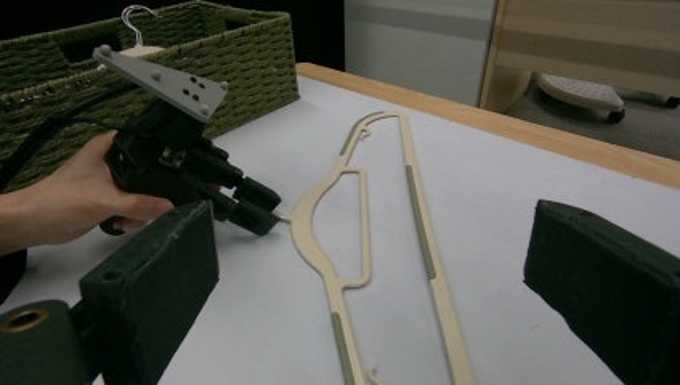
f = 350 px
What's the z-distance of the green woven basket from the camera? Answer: roughly 50.6 cm
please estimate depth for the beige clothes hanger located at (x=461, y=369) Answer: roughly 21.0 cm
